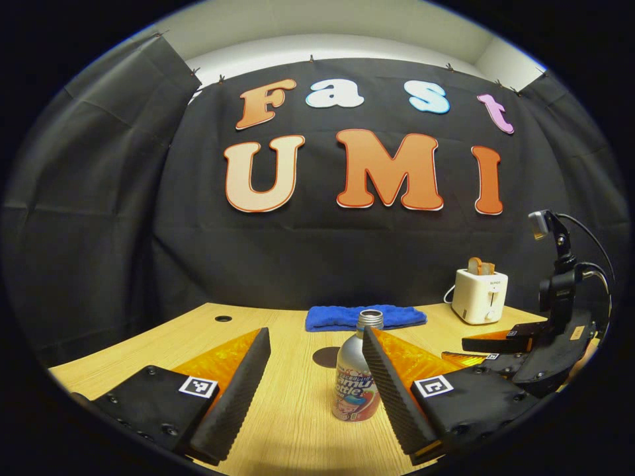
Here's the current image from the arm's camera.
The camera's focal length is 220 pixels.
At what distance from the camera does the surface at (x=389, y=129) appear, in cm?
60.0cm.
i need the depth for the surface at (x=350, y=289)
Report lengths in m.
0.628m.
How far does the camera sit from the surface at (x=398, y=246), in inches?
24.3in.
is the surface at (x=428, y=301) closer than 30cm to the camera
No.
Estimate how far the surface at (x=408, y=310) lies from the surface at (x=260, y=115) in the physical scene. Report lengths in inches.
36.7in.
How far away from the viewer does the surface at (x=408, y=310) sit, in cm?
53.9cm.
